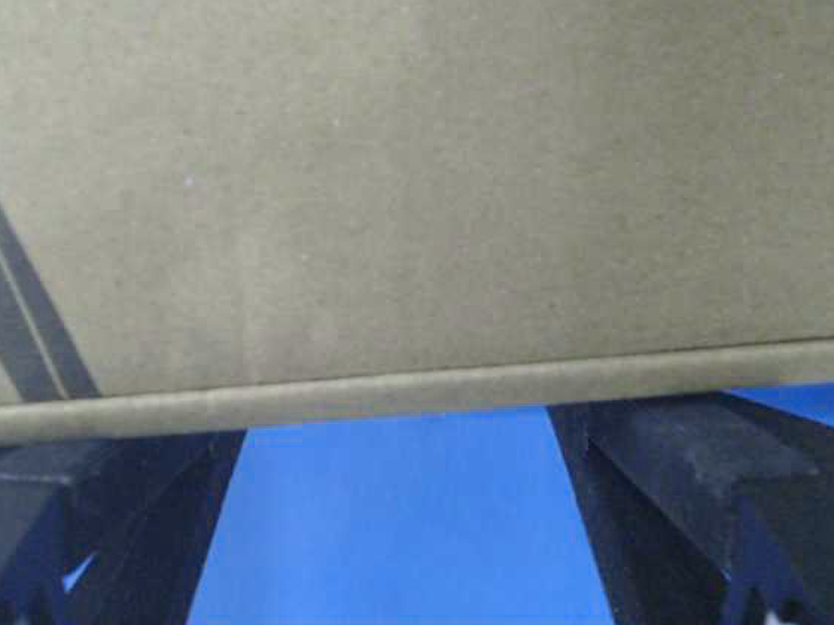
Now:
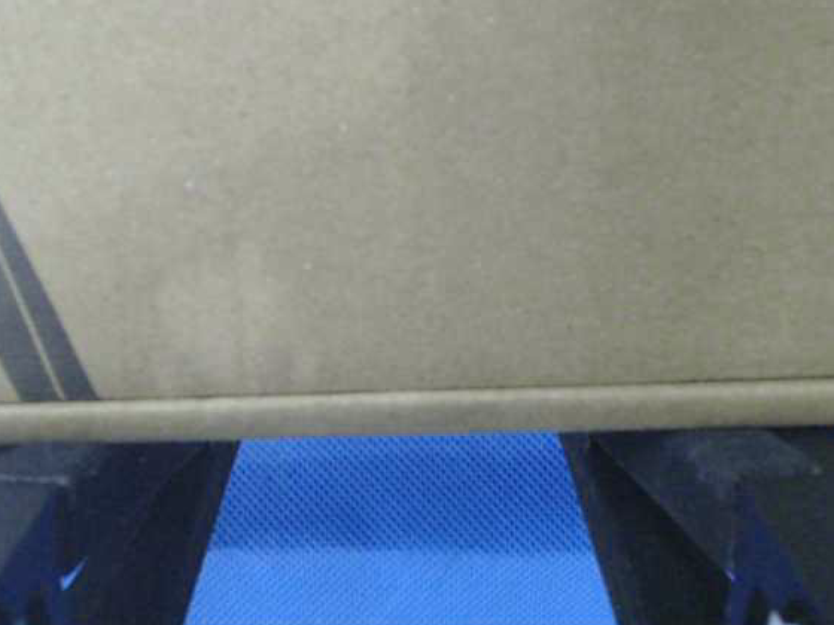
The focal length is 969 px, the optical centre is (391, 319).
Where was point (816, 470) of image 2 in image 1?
on the gripper
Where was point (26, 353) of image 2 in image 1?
moved
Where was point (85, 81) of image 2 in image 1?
moved
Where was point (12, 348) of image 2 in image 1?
moved
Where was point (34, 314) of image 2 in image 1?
moved
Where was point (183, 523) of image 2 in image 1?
on the gripper
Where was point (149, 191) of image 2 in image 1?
moved
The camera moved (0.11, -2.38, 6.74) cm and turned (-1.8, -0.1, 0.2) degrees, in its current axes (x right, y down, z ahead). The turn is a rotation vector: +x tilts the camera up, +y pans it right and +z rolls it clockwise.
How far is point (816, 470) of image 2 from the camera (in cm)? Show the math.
Match in image 1: it moves with the camera, so can't triangulate
Depth ≈ 8.9 cm
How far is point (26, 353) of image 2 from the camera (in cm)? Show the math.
Match in image 1: it moved, so can't triangulate
Depth ≈ 9.6 cm
